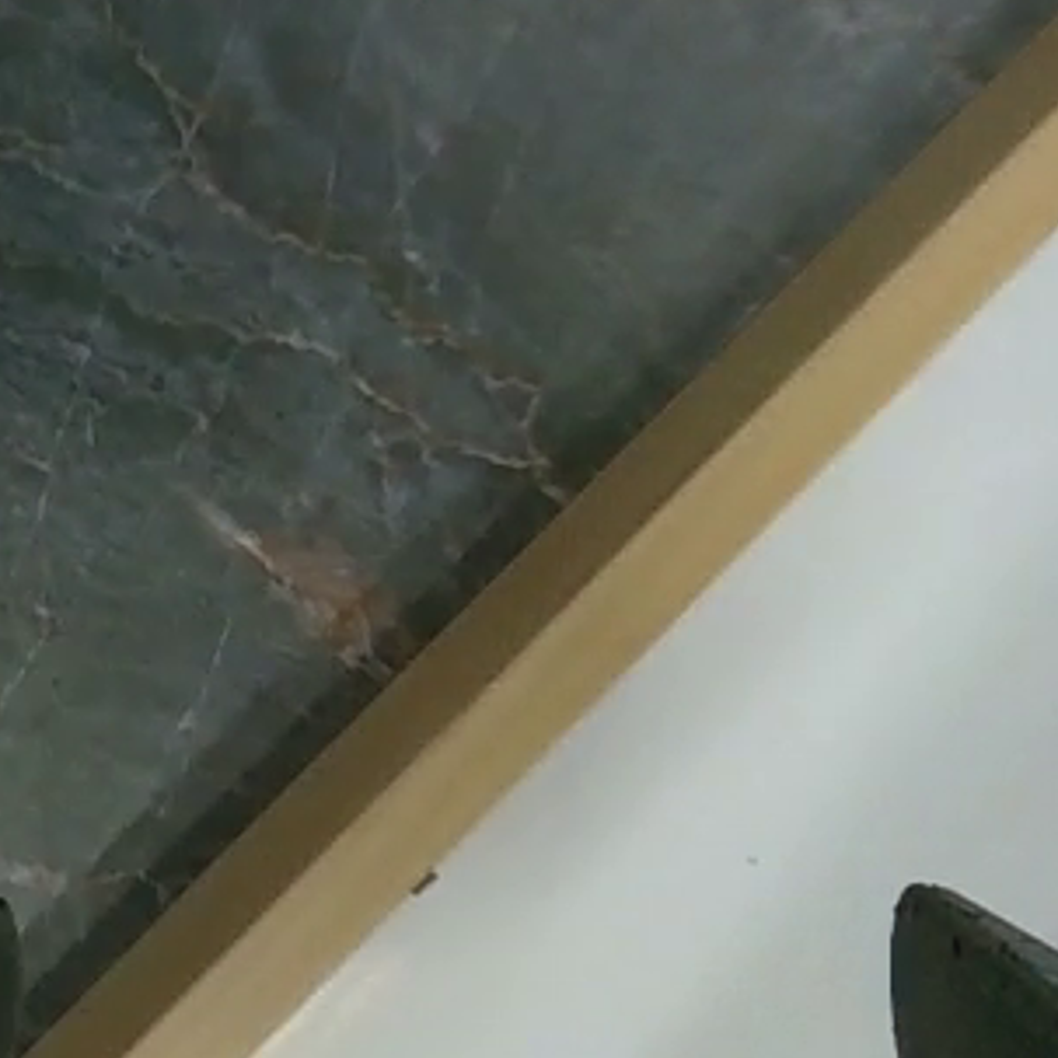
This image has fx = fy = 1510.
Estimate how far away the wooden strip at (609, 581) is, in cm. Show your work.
Actual size ≈ 2.0 cm
Endpoints: (552, 525), (660, 630)
Size in pixels = √((660 - 552)² + (630 - 525)²) = 151 px
Distance from the camera = focal length · actual size / size in pixels = 1510 · 2.0 / 151 = 20.0 cm
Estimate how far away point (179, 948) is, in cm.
19.3
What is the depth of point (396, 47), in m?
0.166
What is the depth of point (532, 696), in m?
0.200
